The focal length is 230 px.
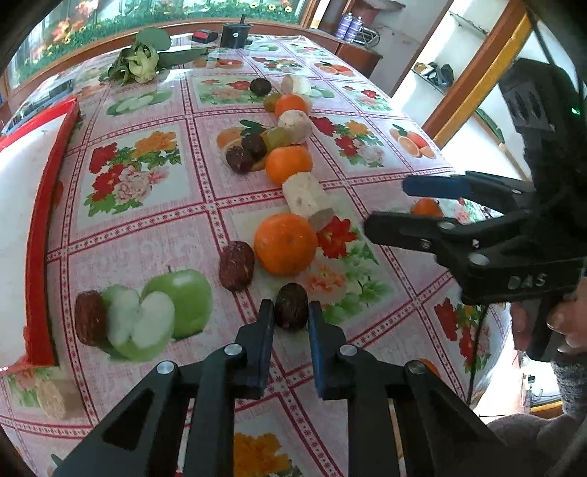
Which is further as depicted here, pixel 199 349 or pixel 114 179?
pixel 114 179

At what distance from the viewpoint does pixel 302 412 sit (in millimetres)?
102

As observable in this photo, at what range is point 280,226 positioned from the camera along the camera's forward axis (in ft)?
0.412

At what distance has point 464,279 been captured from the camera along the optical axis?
6.2 centimetres

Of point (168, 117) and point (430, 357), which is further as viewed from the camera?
point (168, 117)

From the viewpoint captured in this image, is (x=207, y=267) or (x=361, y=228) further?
(x=361, y=228)

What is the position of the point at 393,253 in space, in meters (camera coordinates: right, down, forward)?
(0.086, 0.005, 0.177)

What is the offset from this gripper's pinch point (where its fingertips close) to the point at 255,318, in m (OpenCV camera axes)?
(-0.020, 0.006, -0.006)

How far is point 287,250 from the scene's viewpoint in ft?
0.406

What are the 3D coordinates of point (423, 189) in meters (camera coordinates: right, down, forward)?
(0.109, -0.048, 0.160)

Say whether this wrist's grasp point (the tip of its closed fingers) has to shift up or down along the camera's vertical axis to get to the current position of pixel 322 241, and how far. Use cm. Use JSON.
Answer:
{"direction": "up", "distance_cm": 4.0}

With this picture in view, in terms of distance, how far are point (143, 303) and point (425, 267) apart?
0.219 metres

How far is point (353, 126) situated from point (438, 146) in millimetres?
1191

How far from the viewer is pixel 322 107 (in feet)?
0.861

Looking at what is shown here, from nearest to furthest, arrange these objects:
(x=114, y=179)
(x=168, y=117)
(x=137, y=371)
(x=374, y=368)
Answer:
(x=374, y=368), (x=137, y=371), (x=114, y=179), (x=168, y=117)

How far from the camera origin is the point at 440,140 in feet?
3.278

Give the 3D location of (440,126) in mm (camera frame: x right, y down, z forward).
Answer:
(856, -696, 943)

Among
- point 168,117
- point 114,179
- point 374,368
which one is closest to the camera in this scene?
point 374,368

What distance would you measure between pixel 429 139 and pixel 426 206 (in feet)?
0.717

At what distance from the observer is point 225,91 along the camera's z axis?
22.5 centimetres

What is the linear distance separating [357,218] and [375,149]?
125mm

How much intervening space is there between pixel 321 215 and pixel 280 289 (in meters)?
0.055

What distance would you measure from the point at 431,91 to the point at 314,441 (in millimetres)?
1489

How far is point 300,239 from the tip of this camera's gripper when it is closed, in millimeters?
40

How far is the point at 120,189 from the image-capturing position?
133 mm

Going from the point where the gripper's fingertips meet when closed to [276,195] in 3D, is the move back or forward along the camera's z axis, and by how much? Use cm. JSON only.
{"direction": "forward", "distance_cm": 4.0}

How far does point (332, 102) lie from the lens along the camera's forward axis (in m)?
0.280
